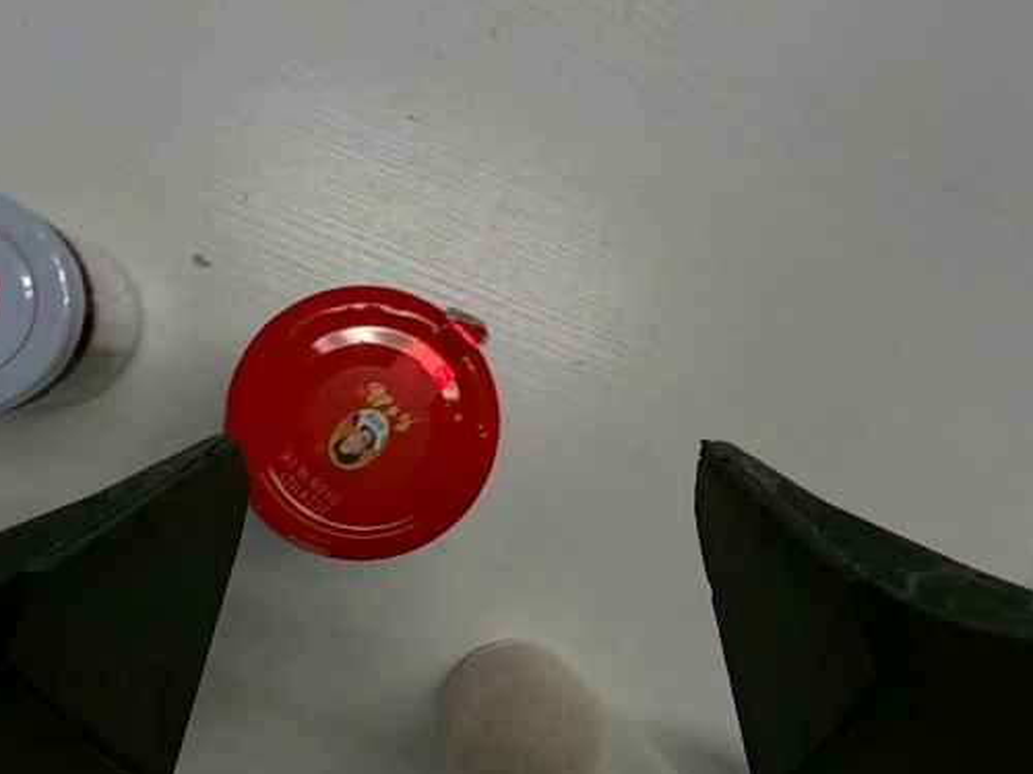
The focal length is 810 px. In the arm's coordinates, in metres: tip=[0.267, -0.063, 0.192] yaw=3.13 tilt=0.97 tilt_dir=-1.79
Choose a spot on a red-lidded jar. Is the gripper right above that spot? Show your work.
Red-lidded jar: pixel (362, 403)
Where the gripper would land: (419, 446)
Error right in the image ≈ -0.014 m
Error up in the image ≈ 0.010 m
Image right, in the arm's axes = (cos(yaw), sin(yaw)) = (cos(3.13), sin(3.13)) = (-1.000, 0.012)
Image up, in the arm's axes = (-sin(yaw), cos(yaw)) = (-0.012, -1.000)
Move = error right · image right + error up · image up = -0.014 · (-1.000, 0.012) + 0.010 · (-0.012, -1.000) = (0.014, -0.010) m
New position = tip + move = (0.267, -0.063) + (0.014, -0.010) = (0.281, -0.073) m
Length of the move = √(0.014² + (-0.010)²) = 0.017 m
Lined up (within 0.02 m)? 0.017 < 0.02, so yes
